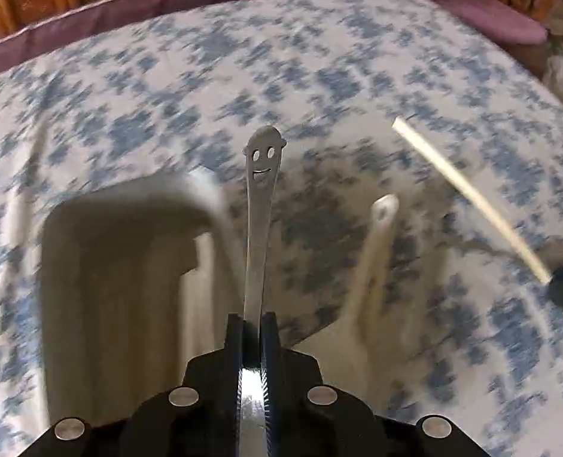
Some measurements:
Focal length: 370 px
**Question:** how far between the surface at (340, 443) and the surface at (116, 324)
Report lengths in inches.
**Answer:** 8.1 in

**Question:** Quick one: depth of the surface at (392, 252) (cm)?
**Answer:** 26.9 cm

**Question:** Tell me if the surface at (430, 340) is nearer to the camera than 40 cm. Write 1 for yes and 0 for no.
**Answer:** 1

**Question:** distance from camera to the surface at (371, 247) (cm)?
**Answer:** 26.9 cm

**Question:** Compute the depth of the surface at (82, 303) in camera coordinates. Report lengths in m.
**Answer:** 0.231 m

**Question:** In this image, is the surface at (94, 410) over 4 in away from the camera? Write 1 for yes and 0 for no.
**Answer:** 1

